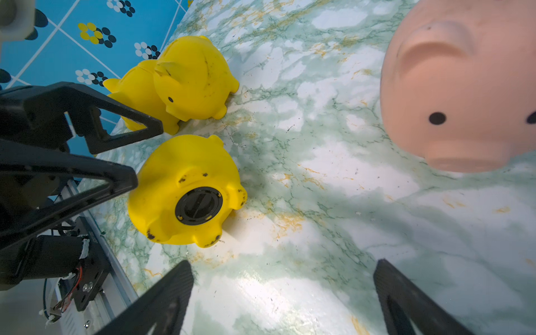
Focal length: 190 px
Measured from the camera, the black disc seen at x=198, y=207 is 0.183 m away.
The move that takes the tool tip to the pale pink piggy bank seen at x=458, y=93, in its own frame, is 0.091 m right, 0.075 m up and 0.038 m forward.
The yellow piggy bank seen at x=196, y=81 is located 0.253 m from the end effector's fingertips.
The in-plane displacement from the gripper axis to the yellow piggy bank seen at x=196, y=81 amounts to 0.116 m left and 0.067 m up.
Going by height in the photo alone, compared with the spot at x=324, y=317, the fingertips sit higher.
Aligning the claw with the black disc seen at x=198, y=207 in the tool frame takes 0.080 m left and 0.030 m down.
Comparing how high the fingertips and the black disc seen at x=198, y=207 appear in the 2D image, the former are lower.
